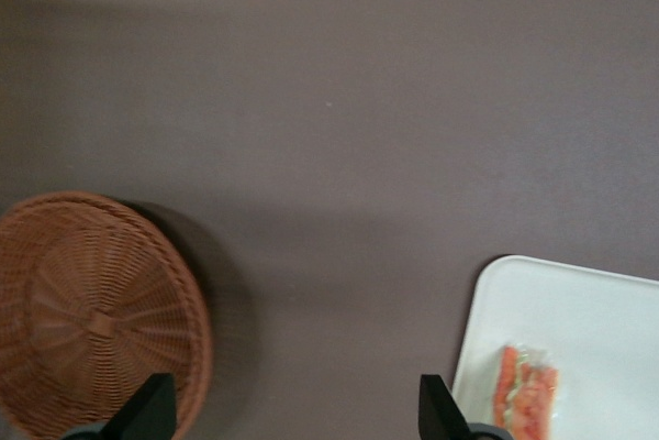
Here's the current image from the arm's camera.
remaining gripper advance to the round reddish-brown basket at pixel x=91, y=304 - 29.6 cm.
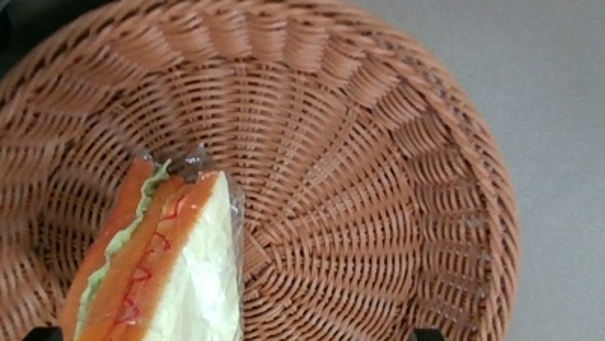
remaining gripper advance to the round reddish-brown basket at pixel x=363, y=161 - 16.6 cm.
